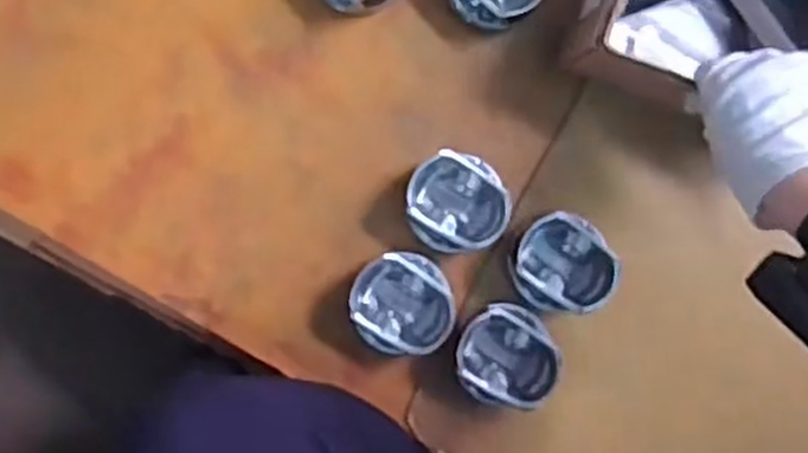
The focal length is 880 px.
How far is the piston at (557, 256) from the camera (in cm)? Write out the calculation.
Edge pixels: (508, 265), (619, 265)
Physical size ~ 8.4 cm
Size in the image = 619 - 508 = 111 px
Distance from the camera = focal length * physical size / size in the image = 880 * 8.4 / 111 = 66.6 cm
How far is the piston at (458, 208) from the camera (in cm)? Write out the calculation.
Edge pixels: (404, 202), (511, 203)
Physical size ~ 8.1 cm
Size in the image = sqrt((511 - 404)**2 + (203 - 202)**2) = 107 px
Distance from the camera = focal length * physical size / size in the image = 880 * 8.1 / 107 = 66.6 cm
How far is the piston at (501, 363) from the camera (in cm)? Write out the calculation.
Edge pixels: (508, 303), (508, 408)
Physical size ~ 7.9 cm
Size in the image = 408 - 303 = 105 px
Distance from the camera = focal length * physical size / size in the image = 880 * 7.9 / 105 = 66.2 cm
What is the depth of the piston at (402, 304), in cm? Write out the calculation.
Edge pixels: (347, 304), (455, 304)
Physical size ~ 8.1 cm
Size in the image = 455 - 347 = 108 px
Distance from the camera = focal length * physical size / size in the image = 880 * 8.1 / 108 = 66.0 cm
